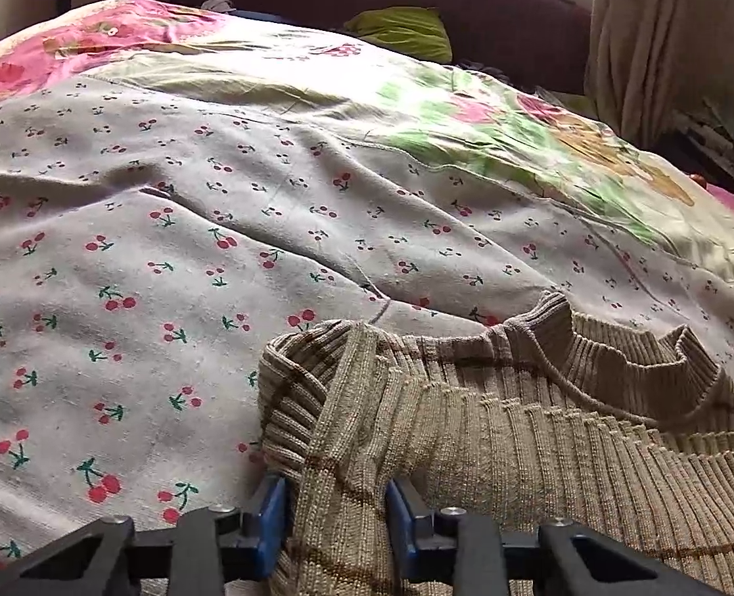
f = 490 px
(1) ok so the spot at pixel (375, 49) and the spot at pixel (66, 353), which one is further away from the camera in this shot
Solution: The spot at pixel (375, 49)
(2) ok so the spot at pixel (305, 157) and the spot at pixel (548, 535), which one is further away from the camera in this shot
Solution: The spot at pixel (305, 157)
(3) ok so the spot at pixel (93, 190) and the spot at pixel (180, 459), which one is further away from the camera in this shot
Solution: The spot at pixel (93, 190)
